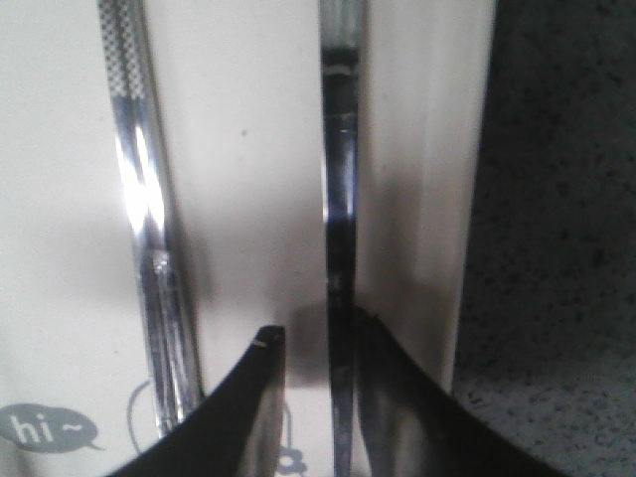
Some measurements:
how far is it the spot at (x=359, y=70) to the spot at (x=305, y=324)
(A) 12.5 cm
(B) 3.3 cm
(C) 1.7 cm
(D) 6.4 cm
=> (D)
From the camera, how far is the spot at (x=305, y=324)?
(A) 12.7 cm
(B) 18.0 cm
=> (A)
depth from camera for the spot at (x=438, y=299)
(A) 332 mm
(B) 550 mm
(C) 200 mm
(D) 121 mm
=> (D)
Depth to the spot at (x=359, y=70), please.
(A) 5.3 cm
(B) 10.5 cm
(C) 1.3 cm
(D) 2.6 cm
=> (B)
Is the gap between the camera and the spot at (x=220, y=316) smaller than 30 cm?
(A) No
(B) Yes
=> (B)
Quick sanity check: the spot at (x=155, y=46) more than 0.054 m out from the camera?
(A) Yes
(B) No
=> (A)
